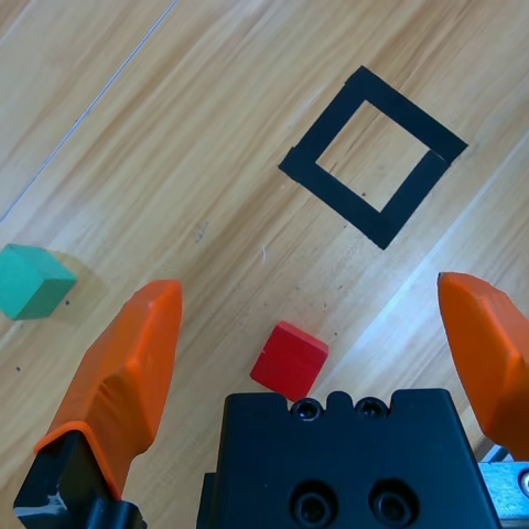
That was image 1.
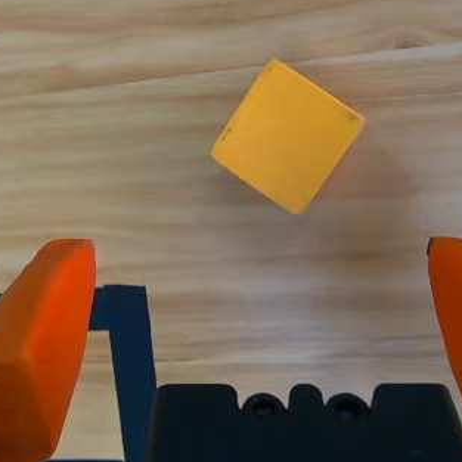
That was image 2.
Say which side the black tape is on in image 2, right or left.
left
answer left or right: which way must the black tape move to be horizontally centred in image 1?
left
